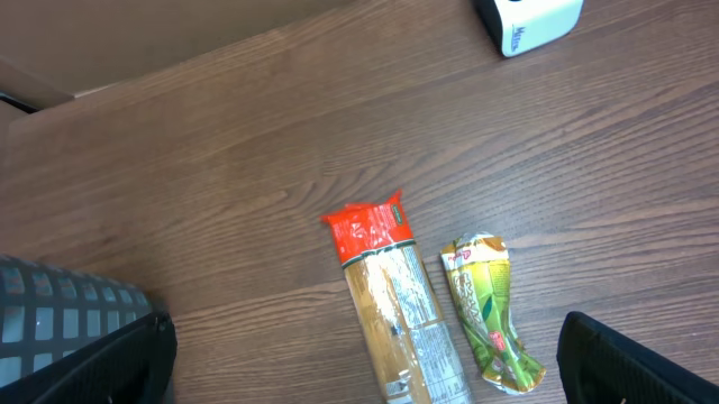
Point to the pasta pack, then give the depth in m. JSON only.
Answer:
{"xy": [392, 303], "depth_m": 0.350}

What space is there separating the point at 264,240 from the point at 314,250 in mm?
66

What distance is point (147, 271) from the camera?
47.1cm

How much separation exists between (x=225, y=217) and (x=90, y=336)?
19.0 centimetres

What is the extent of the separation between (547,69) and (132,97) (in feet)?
1.950

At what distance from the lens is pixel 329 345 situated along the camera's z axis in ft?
1.287

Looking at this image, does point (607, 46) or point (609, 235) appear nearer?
point (609, 235)

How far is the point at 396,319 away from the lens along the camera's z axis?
346mm

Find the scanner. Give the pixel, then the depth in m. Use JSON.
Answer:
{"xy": [528, 20], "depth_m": 0.391}

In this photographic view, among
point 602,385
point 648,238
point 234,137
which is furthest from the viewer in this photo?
point 234,137

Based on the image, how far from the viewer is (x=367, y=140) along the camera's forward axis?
45.0cm

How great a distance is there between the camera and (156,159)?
51.9 centimetres

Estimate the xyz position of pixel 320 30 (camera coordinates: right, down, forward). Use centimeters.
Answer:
(-5.8, -24.6, 51.8)

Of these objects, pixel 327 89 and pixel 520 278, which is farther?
pixel 327 89

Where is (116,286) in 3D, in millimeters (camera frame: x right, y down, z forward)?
(-258, 88, 381)

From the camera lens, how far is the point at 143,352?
0.271 ft

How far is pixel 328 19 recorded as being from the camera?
1.705 feet

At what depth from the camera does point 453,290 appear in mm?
349

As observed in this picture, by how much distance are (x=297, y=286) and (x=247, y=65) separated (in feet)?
1.083
